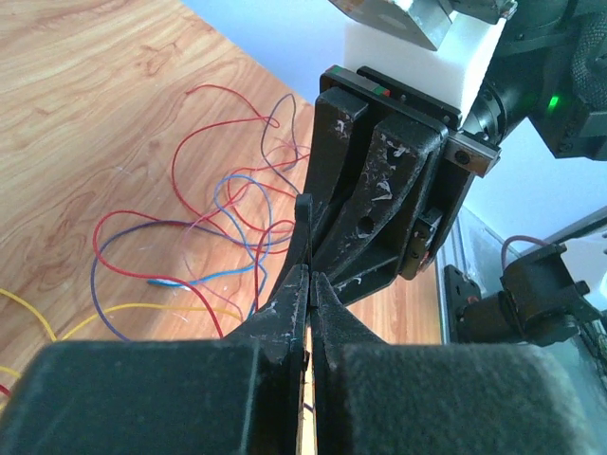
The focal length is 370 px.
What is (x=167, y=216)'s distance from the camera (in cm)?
29.5

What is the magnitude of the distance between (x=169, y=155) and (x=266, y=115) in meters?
0.169

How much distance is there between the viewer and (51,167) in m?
0.259

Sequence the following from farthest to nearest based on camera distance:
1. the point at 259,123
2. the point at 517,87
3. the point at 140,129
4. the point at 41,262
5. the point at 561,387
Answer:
the point at 259,123
the point at 140,129
the point at 41,262
the point at 517,87
the point at 561,387

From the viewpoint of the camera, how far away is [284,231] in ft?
1.207

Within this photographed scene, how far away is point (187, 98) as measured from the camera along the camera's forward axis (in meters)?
0.390

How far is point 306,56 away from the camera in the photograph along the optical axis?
1.867ft

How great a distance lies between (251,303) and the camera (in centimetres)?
29.9

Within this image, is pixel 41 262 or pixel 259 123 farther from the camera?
pixel 259 123

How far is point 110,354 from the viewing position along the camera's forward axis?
33 mm

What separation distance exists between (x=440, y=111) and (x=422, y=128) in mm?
14

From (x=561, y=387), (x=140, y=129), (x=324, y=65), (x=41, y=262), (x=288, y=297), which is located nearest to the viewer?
(x=561, y=387)

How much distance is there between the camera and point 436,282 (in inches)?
19.56

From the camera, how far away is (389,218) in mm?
150

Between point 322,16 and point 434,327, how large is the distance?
1.489 ft

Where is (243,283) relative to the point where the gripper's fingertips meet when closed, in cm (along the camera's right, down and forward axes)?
(-5.3, 2.5, 15.5)

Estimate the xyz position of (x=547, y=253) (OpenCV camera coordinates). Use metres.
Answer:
(0.246, 0.023, 0.378)

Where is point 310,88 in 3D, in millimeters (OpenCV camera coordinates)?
(2, -229, 596)

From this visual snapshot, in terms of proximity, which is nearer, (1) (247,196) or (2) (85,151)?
(2) (85,151)

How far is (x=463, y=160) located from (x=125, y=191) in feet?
0.810

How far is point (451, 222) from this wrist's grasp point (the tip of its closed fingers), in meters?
0.079

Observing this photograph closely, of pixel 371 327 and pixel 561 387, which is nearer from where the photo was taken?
pixel 561 387

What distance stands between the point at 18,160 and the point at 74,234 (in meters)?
0.065

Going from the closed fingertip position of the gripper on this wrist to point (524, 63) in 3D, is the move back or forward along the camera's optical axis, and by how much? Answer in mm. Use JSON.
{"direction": "forward", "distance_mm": 41}

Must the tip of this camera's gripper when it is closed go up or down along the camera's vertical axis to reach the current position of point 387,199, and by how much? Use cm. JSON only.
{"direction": "up", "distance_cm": 3.1}

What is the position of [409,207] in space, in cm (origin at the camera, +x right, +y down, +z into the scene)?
(4.3, -1.0, 16.0)

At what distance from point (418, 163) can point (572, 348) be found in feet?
2.162
